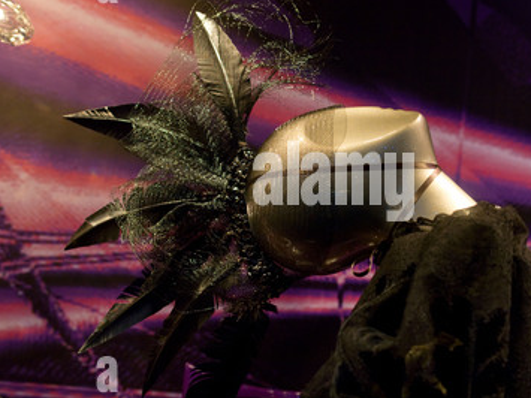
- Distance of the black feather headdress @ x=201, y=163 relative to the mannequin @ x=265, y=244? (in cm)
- roughly 13.8 cm
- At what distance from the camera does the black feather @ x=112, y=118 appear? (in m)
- Approximately 0.900 m.
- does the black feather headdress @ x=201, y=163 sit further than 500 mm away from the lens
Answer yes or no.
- Yes
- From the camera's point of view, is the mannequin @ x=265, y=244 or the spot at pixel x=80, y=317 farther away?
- The spot at pixel x=80, y=317 lies farther out.
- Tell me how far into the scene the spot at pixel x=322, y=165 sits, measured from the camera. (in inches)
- 30.8 in, roughly.
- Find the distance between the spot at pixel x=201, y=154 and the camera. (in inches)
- 34.4 in from the camera.
